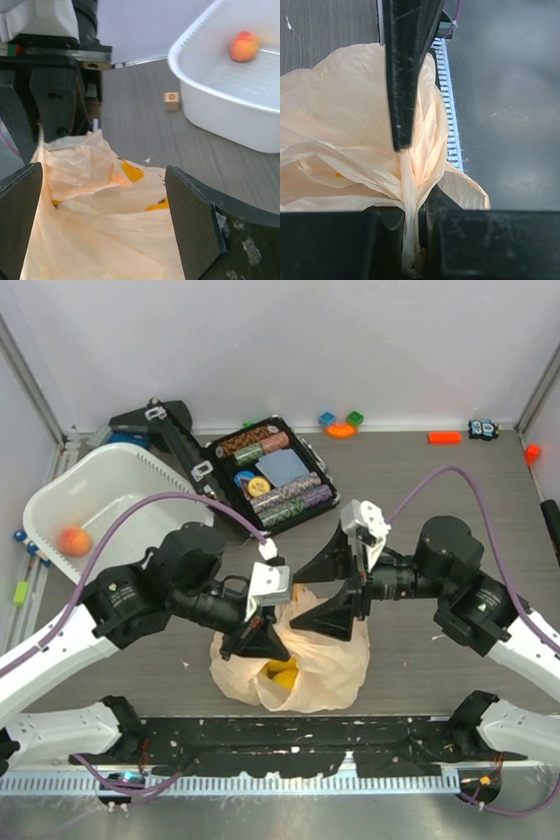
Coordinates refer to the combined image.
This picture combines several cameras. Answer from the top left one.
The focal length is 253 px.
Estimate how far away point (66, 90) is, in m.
0.13
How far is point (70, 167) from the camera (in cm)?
15.4
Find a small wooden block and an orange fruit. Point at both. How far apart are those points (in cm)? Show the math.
Small wooden block: pixel (171, 100), depth ≈ 55.9 cm
Orange fruit: pixel (244, 46), depth ≈ 57.8 cm
Difference across the image ≈ 21.7 cm
Depth difference = 57.8 − 55.9 = 1.9 cm
Straight-line distance = √(difference across the image² + depth difference²) = √(21.7² + 1.9²) = 21.8 cm
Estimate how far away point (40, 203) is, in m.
0.16
